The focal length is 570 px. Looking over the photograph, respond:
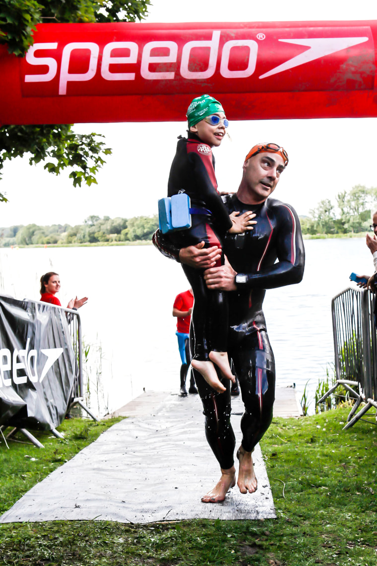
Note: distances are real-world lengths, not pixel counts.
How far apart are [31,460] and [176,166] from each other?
12.8 feet

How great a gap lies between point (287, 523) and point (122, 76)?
148 inches

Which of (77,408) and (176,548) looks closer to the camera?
(176,548)

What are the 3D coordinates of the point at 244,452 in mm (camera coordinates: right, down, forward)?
(365, 1095, 3727)

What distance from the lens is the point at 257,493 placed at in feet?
14.3

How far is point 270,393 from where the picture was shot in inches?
142

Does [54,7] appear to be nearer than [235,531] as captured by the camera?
No

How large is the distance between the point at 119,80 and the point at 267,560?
3841 millimetres

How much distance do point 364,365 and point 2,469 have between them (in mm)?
4107

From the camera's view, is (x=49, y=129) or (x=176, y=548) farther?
(x=49, y=129)

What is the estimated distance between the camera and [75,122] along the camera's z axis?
5141mm

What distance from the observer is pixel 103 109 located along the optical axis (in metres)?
5.05

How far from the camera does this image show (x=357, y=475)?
16.3 ft

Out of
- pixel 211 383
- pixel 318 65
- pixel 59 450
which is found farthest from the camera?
pixel 59 450

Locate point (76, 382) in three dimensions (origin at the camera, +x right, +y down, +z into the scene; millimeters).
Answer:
(-1648, 1459, 8430)

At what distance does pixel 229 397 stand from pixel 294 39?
3.03m

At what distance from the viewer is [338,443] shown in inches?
239

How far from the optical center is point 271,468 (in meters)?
5.24

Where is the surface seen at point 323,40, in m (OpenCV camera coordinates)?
(1.12, -2.01, 4.77)

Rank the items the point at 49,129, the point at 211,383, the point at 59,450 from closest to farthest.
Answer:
the point at 211,383
the point at 59,450
the point at 49,129

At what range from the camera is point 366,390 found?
6.57m

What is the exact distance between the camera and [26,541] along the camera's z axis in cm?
367

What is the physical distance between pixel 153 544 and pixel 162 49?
3834 mm
